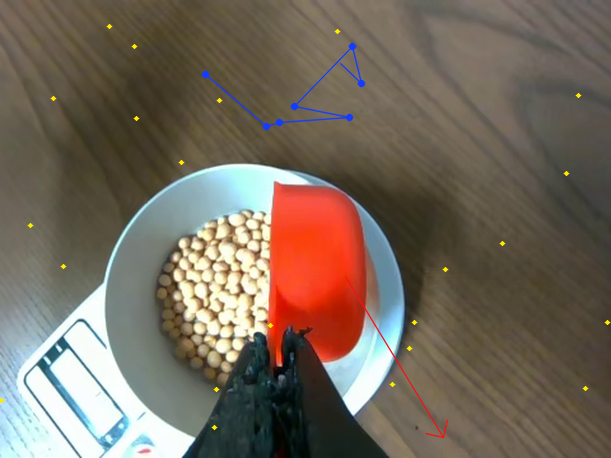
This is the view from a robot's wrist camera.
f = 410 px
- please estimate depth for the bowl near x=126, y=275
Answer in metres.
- 0.186 metres
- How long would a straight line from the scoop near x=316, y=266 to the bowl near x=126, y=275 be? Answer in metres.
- 0.105 metres
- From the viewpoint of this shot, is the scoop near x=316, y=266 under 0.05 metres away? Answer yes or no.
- No
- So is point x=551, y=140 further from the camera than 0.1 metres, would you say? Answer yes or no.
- Yes
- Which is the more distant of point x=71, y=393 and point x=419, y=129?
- Point x=419, y=129
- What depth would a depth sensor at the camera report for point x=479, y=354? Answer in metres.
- 0.253 metres
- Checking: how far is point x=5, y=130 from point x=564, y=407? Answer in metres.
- 0.404 metres
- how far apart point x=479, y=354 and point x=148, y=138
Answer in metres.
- 0.253 metres
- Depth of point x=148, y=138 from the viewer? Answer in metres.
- 0.278 metres
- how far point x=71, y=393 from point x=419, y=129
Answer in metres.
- 0.272 metres
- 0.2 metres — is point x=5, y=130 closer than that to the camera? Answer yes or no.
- No
